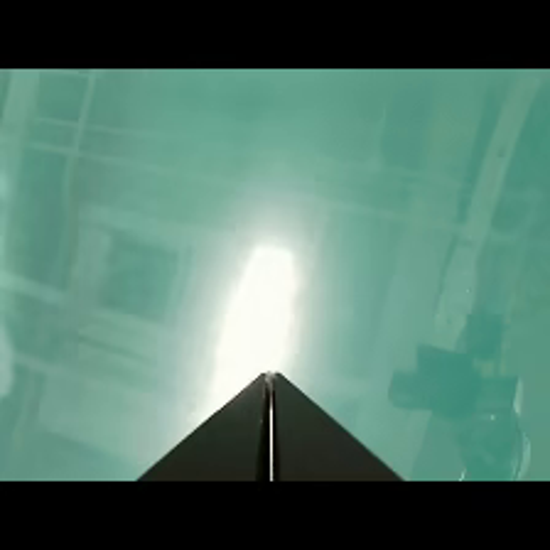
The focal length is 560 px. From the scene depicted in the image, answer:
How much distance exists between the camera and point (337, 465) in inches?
4.27

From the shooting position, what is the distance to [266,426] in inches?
5.70

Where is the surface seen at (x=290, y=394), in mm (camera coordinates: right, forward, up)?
(14, 149, -23)

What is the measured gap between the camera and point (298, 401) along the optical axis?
0.14 m

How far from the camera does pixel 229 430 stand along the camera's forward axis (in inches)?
4.96

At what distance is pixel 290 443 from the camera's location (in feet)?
0.40

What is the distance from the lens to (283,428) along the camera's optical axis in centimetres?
13.2

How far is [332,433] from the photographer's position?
12.4 cm

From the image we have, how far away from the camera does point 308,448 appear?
0.12 metres

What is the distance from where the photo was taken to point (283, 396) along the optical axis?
14.8cm

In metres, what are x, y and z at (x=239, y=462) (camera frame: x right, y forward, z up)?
(0.000, 0.114, -0.032)

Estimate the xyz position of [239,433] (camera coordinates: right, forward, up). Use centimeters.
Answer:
(0.0, 12.5, -2.8)
